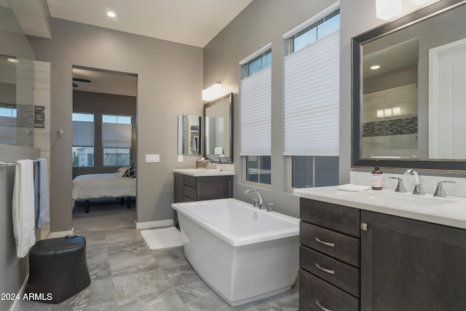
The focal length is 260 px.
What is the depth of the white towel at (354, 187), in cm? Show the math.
Edges: (337, 186), (370, 189)
Actual size ~ 22.3 cm
Apparent size = sqrt((370 - 337)**2 + (189 - 186)**2) = 33 px
Depth = focal length * actual size / apparent size = 260 * 22.3 / 33 = 175.7 cm
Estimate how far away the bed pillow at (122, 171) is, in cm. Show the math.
Edges: (116, 175), (129, 167)
Actual size ~ 36.9 cm
Apparent size = sqrt((129 - 116)**2 + (175 - 167)**2) = 15 px
Depth = focal length * actual size / apparent size = 260 * 36.9 / 15 = 639.6 cm
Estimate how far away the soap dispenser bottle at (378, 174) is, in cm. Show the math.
Edges: (377, 161), (377, 190)
Actual size ~ 19.2 cm
Apparent size = 190 - 161 = 29 px
Depth = focal length * actual size / apparent size = 260 * 19.2 / 29 = 172.1 cm
